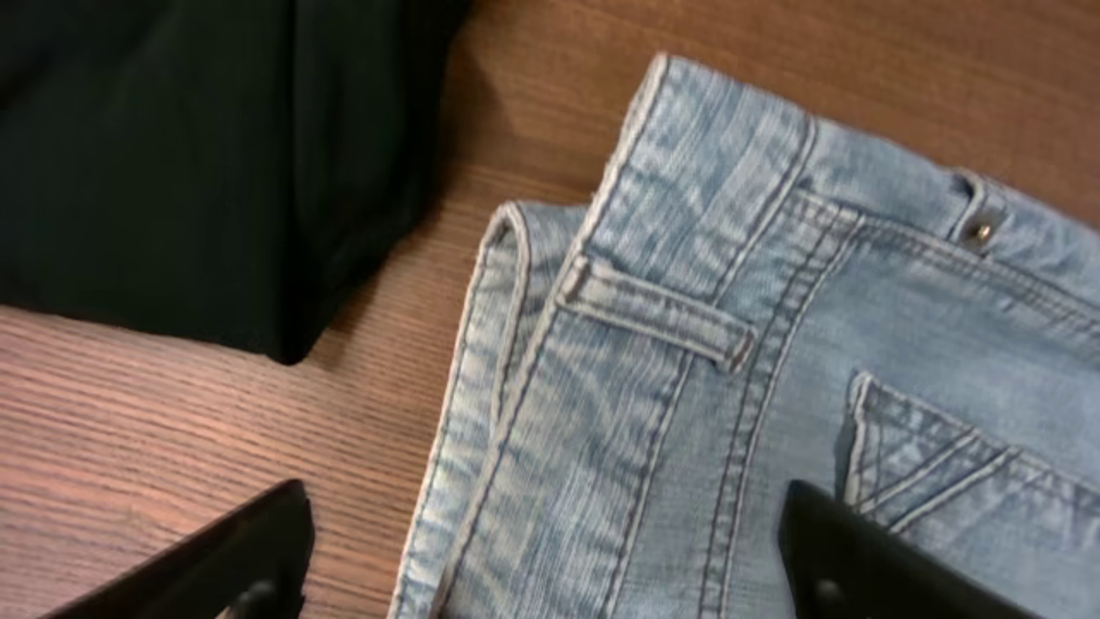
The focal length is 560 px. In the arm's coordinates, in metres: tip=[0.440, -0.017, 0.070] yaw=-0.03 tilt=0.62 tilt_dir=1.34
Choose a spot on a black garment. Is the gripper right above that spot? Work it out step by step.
Black garment: at (219, 121)
Going straight down, the gripper lands at: (525, 480)
Error right in the picture ~ -0.071 m
Error up in the picture ~ 0.081 m
Picture right, in the arm's axes = (cos(yaw), sin(yaw)) = (cos(-0.03), sin(-0.03)) = (1.000, -0.030)
Picture up, in the arm's axes = (-sin(yaw), cos(yaw)) = (0.030, 1.000)
Move = error right * picture right + error up * picture up = -0.071 * (1.000, -0.030) + 0.081 * (0.030, 1.000) = (-0.069, 0.083) m
Target = tip + move = (0.440, -0.017) + (-0.069, 0.083) = (0.371, 0.066) m
Distance to move = sqrt((-0.069)**2 + 0.083**2) = 0.108 m
Lined up (within 0.02 m)? 0.108 >= 0.02, so no
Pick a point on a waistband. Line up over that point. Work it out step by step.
Waistband: at (724, 147)
Going straight down, the gripper lands at: (525, 480)
Error right in the picture ~ 0.044 m
Error up in the picture ~ 0.076 m
Picture right, in the arm's axes = (cos(yaw), sin(yaw)) = (cos(-0.03), sin(-0.03)) = (1.000, -0.030)
Picture up, in the arm's axes = (-sin(yaw), cos(yaw)) = (0.030, 1.000)
Move = error right * picture right + error up * picture up = 0.044 * (1.000, -0.030) + 0.076 * (0.030, 1.000) = (0.046, 0.075) m
Target = tip + move = (0.440, -0.017) + (0.046, 0.075) = (0.486, 0.058) m
Distance to move = sqrt(0.046**2 + 0.075**2) = 0.088 m
Lined up to begin with (within 0.02 m)? 0.088 >= 0.02, so no
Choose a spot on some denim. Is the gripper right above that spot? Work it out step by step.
Denim: at (803, 312)
Going straight down, the gripper lands at: (525, 480)
Error right in the picture ~ 0.074 m
Error up in the picture ~ 0.041 m
Picture right, in the arm's axes = (cos(yaw), sin(yaw)) = (cos(-0.03), sin(-0.03)) = (1.000, -0.030)
Picture up, in the arm's axes = (-sin(yaw), cos(yaw)) = (0.030, 1.000)
Move = error right * picture right + error up * picture up = 0.074 * (1.000, -0.030) + 0.041 * (0.030, 1.000) = (0.075, 0.039) m
Target = tip + move = (0.440, -0.017) + (0.075, 0.039) = (0.515, 0.022) m
Distance to move = sqrt(0.075**2 + 0.039**2) = 0.085 m
Lined up (within 0.02 m)? 0.085 >= 0.02, so no
